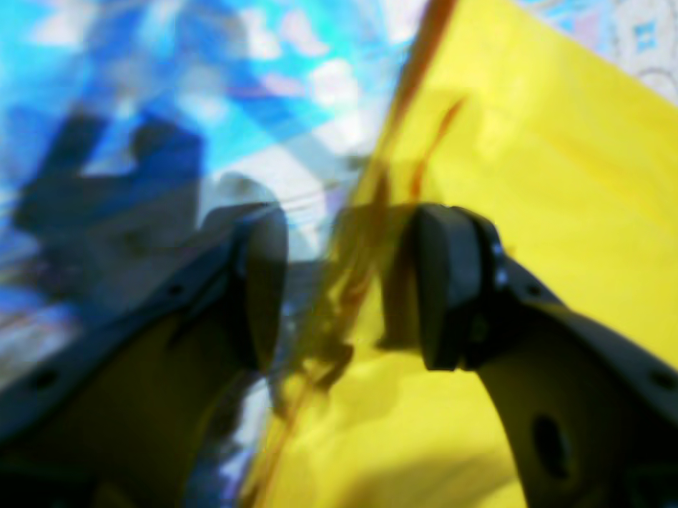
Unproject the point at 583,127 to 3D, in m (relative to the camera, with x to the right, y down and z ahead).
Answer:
(0.081, -0.042, 0.124)

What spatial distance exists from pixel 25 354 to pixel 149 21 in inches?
3.77

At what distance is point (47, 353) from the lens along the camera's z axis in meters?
0.11

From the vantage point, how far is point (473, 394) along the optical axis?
5.28 inches

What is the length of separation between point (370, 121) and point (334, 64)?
0.060 ft

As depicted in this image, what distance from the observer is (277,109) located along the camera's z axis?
10.8cm

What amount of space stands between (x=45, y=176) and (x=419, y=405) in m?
0.13

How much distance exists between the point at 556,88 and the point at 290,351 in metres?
0.12

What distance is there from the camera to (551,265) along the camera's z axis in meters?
0.13

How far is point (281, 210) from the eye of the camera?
0.372 ft

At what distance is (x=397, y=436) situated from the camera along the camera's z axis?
13.3 centimetres

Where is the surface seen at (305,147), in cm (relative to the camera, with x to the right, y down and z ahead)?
(-0.9, -3.0, 11.2)

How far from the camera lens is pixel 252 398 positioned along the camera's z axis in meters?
0.13

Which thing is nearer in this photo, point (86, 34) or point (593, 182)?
point (86, 34)

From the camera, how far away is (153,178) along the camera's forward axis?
0.353ft

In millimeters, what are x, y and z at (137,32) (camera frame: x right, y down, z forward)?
(-49, -55, 99)

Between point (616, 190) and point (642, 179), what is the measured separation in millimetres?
11

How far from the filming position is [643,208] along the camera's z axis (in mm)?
134

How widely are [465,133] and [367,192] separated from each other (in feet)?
0.11

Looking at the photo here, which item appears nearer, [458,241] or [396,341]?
[458,241]
